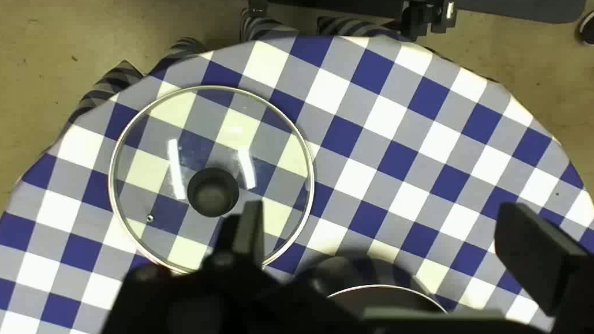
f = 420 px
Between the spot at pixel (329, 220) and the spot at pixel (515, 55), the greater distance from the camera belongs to the spot at pixel (515, 55).
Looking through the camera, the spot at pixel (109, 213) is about 52.4 cm away.
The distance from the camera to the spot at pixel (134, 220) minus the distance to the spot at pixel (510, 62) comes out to -80.5 cm.
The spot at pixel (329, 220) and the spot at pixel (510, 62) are 107.5 cm apart.
